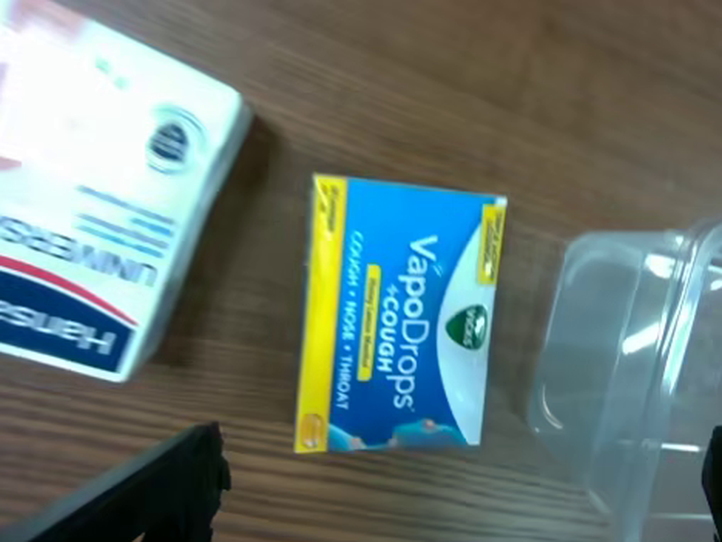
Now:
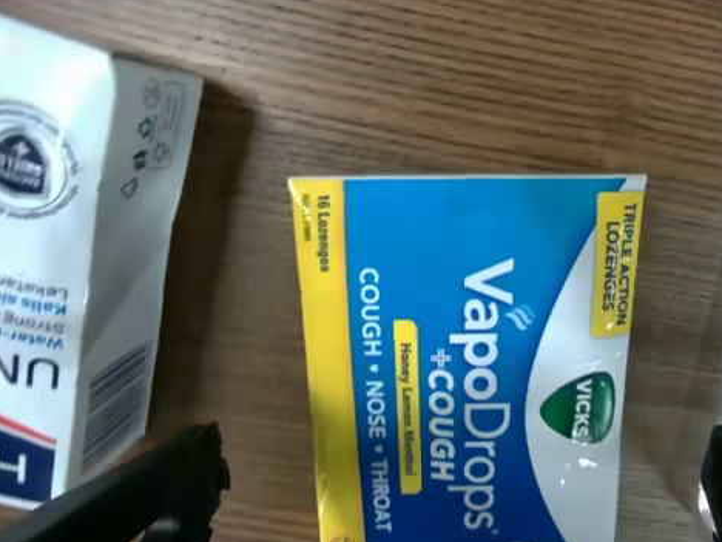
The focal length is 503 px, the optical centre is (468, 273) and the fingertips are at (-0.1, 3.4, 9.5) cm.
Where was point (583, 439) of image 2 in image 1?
[469, 347]
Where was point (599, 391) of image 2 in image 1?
[478, 317]
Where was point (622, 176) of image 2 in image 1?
[495, 196]
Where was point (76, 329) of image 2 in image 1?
[173, 247]
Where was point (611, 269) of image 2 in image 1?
[488, 246]
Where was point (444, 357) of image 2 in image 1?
[394, 289]
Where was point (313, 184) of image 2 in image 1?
[329, 179]
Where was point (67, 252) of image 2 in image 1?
[184, 197]
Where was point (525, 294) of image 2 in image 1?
[442, 255]
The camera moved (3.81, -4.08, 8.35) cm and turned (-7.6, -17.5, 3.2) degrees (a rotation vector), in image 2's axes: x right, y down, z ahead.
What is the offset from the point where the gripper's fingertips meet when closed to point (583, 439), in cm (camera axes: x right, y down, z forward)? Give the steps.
Match in image 1: (469, 347)
Lens distortion: small
With the camera's turn undone = (469, 347) rotated by (7.6, 17.5, -3.2) degrees = (629, 277)
Shift in y = 277 - 439 = -162 px
Pixels from centre = 277 - 273 = 4 px
Depth = (focal length · move down - pixels from centre · move ahead) / shift = (503 · (-4.08) - 4 · 8.35) / (-162) = (-2052.24 - 33.4) / (-162) = -2085.64 / (-162) = 12.9 cm
Right of the camera = (x - centre x) · depth / focal length = (583 - 468) · 12.9 / 503 = 2.9 cm
Down from the camera = (y - centre y) · depth / focal length = (439 - 273) · 12.9 / 503 = 4.3 cm
From the fingertips = (right, down, depth) - fingertips = (2.9, 4.3, 12.9) - (-0.1, 3.4, 9.5) = (3.0, 0.9, 3.4) cm
Would closing now pinch that exact spot? no
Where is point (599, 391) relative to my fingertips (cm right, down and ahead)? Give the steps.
Match in image 1: (478, 317)
Lens distortion: small
With the camera's turn undone = (478, 317) rotated by (7.6, 17.5, -3.2) degrees = (638, 245)
Shift in y = 245 - 391 = -146 px
Pixels from centre = 245 - 273 = -28 px
Depth = (focal length · move down - pixels from centre · move ahead) / shift = (503 · (-4.08) - (-28) · 8.35) / (-146) = (-2052.24 - (-233.8)) / (-146) = -1818.44 / (-146) = 12.5 cm
Right of the camera = (x - centre x) · depth / focal length = (599 - 468) · 12.5 / 503 = 3.3 cm
Down from the camera = (y - centre y) · depth / focal length = (391 - 273) · 12.5 / 503 = 2.9 cm
From the fingertips = (right, down, depth) - fingertips = (3.3, 2.9, 12.5) - (-0.1, 3.4, 9.5) = (3.4, -0.5, 3.0) cm
Would closing now pinch that exact spot? no
